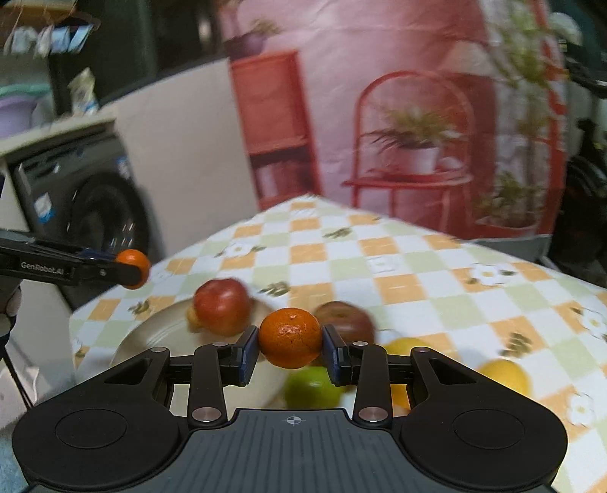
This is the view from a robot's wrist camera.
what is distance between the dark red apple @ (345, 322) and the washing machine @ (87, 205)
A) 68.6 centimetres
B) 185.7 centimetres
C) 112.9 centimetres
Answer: C
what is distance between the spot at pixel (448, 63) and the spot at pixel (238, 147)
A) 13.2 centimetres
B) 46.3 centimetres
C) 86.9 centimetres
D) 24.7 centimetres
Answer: C
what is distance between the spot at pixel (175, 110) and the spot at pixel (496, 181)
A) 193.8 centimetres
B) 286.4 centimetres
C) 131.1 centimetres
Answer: C
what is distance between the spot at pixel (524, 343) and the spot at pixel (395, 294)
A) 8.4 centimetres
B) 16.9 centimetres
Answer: B
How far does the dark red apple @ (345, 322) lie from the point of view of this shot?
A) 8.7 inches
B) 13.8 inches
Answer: A
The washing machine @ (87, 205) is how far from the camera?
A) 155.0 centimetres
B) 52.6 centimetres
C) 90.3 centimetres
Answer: C
